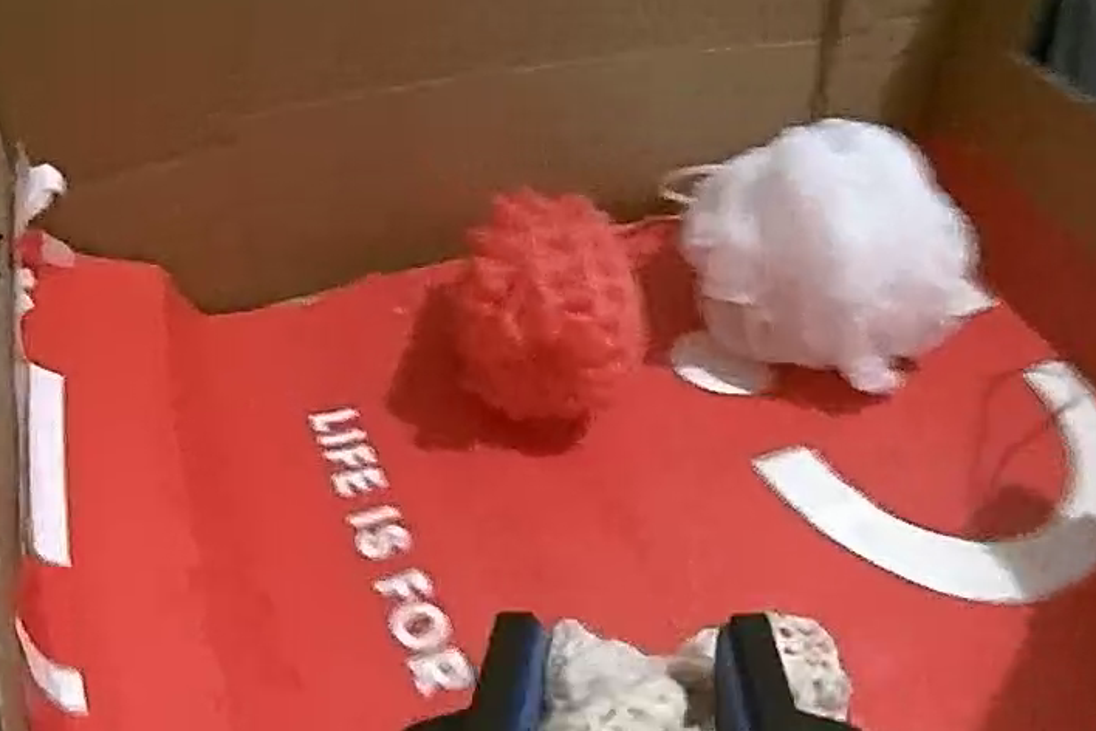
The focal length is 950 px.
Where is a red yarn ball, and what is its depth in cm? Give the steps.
Location: (545, 302)
Opposite edges: (452, 320), (641, 294)
Size in the image = √((641 - 452)² + (320 - 294)²) = 191 px
Actual size ≈ 5.0 cm
Distance from the camera = focal length · actual size / size in the image = 950 · 5.0 / 191 = 24.9 cm
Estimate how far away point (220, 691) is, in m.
0.181
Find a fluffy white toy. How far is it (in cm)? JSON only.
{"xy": [828, 254], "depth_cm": 26.1}
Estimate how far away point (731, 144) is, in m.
0.344
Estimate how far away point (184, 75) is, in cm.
23.1
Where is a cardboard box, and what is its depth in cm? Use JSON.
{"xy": [287, 85], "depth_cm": 25.0}
